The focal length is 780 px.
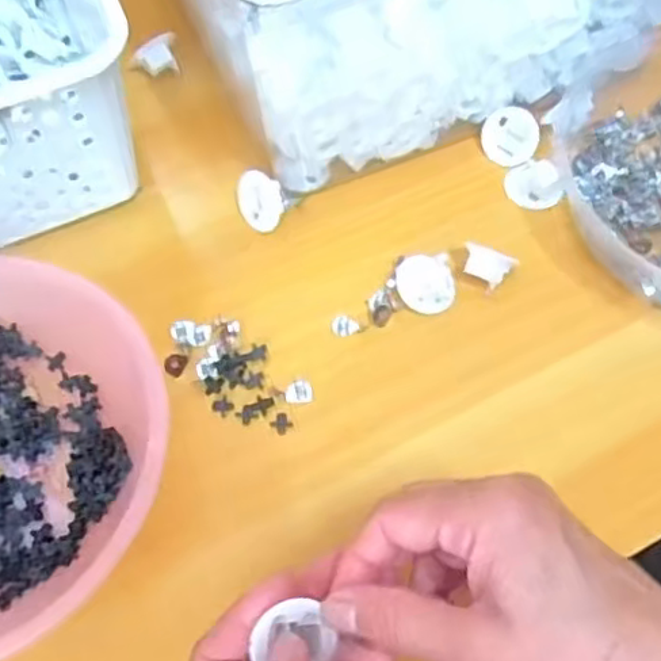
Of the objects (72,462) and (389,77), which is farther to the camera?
(389,77)

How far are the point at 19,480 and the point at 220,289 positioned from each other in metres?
0.139

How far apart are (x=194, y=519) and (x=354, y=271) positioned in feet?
0.527

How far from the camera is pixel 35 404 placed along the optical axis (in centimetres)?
38.4

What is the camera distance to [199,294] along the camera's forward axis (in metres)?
0.419

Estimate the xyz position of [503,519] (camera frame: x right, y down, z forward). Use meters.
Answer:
(0.057, 0.063, 0.259)

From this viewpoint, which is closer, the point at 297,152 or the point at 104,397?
the point at 104,397

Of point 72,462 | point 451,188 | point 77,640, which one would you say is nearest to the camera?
point 77,640

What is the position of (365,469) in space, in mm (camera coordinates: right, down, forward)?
(17, 67, 377)

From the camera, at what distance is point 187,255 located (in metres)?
0.430

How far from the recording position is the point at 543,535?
0.257 metres

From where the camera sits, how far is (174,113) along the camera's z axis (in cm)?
48.2

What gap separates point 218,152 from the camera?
46.7 cm

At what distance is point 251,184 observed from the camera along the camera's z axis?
1.415 feet

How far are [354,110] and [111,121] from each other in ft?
0.412

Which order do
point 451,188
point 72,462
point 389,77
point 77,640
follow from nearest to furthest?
1. point 77,640
2. point 72,462
3. point 389,77
4. point 451,188

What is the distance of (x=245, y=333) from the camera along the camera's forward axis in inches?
16.00

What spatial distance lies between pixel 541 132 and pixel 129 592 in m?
0.332

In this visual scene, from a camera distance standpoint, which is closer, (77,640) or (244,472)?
(77,640)

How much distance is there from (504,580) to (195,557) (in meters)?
0.159

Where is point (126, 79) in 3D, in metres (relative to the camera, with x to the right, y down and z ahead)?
(-0.129, -0.159, 0.496)

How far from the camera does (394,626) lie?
0.268 m

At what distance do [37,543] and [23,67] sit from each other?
30.4 cm
